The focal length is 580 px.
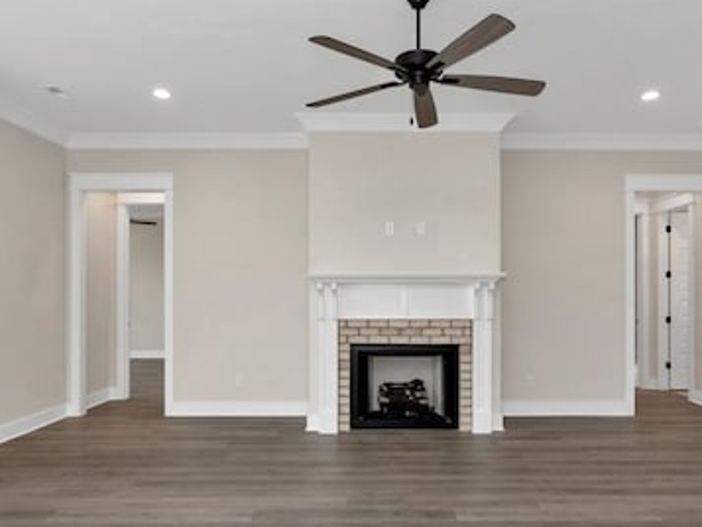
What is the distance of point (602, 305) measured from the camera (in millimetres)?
5581

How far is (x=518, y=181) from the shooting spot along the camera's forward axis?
5.70 metres

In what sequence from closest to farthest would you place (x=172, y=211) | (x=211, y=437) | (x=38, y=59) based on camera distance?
(x=38, y=59)
(x=211, y=437)
(x=172, y=211)

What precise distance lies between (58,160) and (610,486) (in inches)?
215

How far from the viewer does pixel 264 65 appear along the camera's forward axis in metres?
4.01

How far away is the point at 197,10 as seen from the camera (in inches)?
128

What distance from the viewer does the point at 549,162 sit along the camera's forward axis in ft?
18.7

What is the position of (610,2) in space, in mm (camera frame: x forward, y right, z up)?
(3058, 1382, 1379)

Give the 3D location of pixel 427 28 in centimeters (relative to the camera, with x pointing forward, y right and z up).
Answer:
(334, 44, 134)

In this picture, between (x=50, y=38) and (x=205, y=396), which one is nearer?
(x=50, y=38)

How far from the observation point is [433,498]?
3366 mm

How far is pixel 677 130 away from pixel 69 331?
6.18 meters

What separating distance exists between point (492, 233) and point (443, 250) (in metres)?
0.46

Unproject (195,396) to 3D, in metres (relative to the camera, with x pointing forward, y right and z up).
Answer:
(5.68, -1.50, -1.30)

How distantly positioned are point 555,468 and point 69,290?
15.5 ft

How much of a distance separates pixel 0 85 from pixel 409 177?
3.27 meters

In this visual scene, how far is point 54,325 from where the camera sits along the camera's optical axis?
18.4ft

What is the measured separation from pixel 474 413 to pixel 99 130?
14.5ft

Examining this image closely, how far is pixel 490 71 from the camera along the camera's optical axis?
397 cm

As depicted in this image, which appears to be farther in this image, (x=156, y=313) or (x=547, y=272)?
(x=156, y=313)

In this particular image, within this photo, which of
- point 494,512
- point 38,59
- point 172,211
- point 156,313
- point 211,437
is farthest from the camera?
point 156,313

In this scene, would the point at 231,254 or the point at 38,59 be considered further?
the point at 231,254

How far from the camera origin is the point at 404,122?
5057 mm
